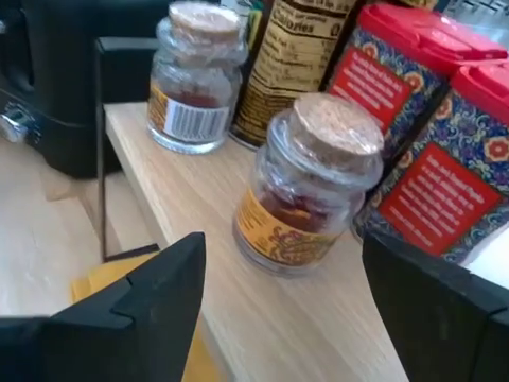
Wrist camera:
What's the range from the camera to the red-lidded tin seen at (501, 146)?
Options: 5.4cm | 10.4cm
10.4cm
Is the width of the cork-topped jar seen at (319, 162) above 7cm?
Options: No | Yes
No
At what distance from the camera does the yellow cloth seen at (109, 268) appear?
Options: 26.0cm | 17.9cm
26.0cm
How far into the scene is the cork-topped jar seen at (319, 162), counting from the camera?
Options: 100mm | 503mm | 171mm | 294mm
100mm
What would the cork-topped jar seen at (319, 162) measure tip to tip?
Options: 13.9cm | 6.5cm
6.5cm
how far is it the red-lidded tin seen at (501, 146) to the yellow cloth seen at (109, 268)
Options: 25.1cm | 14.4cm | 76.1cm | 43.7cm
25.1cm
